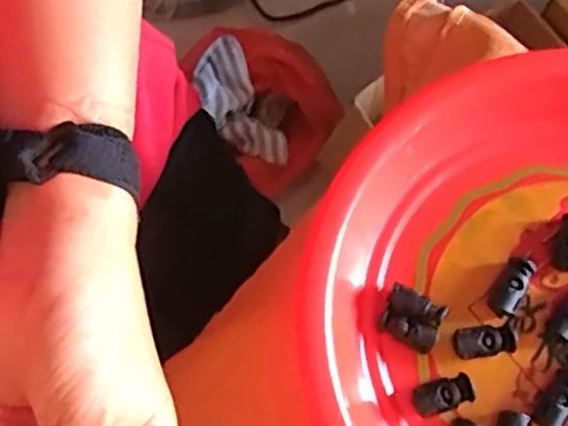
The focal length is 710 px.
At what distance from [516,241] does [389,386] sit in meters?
0.094

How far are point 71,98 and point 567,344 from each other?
0.813 ft

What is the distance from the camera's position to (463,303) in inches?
13.37

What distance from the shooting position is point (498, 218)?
35.1 cm

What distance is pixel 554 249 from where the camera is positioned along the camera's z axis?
1.127ft

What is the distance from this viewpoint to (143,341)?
272 mm

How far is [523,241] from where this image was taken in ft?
1.140

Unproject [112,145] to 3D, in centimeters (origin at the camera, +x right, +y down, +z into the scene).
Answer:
(-6.9, -2.7, 28.5)

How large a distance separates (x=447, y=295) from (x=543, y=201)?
6.8cm

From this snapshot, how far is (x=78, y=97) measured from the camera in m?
0.286

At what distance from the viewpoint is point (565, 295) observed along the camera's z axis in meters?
0.339

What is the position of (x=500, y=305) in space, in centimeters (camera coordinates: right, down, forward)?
(10.1, 4.3, 33.5)

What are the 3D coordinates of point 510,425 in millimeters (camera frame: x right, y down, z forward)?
(100, 94, 319)

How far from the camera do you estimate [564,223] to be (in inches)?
13.63

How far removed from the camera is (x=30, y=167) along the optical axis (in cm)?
27.5
